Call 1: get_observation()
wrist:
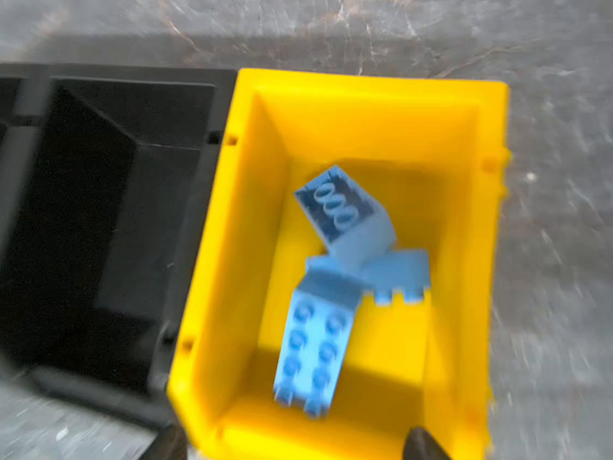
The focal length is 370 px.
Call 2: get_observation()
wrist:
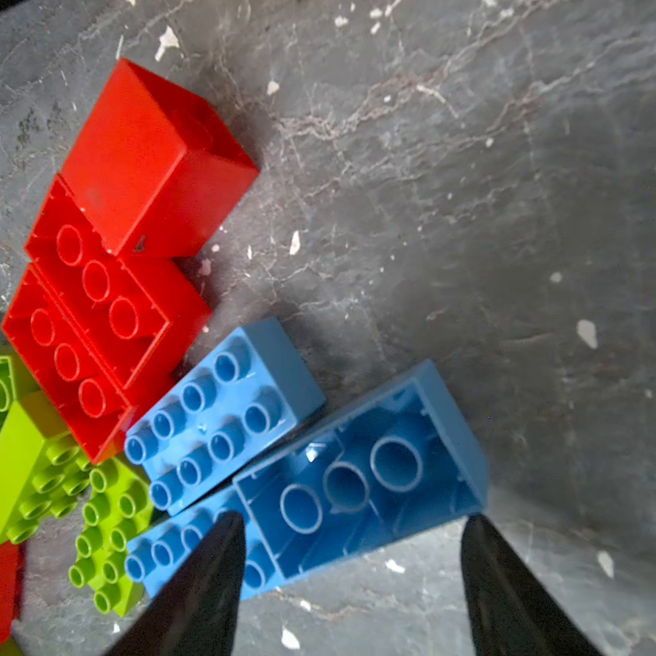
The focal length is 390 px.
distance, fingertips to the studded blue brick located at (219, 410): 0.05 metres
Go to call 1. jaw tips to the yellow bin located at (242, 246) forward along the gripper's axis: 0.10 metres
